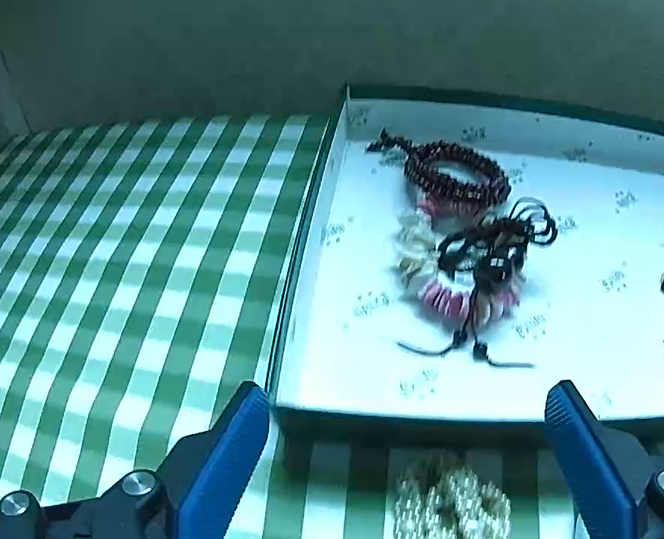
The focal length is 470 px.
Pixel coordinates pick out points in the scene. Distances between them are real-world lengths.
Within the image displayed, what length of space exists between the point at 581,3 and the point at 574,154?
201 millimetres

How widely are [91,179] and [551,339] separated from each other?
303 mm

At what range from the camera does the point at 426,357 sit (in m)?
0.190

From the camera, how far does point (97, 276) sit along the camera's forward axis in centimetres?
23.3

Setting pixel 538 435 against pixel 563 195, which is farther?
pixel 563 195

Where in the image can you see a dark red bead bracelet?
[457, 171]

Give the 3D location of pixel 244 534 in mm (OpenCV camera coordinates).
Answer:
(-35, 95, 148)

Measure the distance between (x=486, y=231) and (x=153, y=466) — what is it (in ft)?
0.581

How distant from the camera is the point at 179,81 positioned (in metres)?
0.482

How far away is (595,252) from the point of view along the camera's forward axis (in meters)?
0.222

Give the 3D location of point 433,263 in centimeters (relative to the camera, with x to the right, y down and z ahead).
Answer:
(4.5, -0.3, 20.5)

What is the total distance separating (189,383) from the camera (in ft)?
0.623

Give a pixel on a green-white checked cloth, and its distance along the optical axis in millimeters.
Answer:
(55, 313), 219 millimeters

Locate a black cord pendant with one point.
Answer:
(470,268)

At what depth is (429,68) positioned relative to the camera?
0.435 meters

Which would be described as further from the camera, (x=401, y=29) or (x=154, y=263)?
(x=401, y=29)

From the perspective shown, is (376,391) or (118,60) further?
(118,60)

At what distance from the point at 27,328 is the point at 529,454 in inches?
9.91

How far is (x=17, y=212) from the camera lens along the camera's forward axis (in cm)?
27.8

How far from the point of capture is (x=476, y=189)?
22.7 centimetres
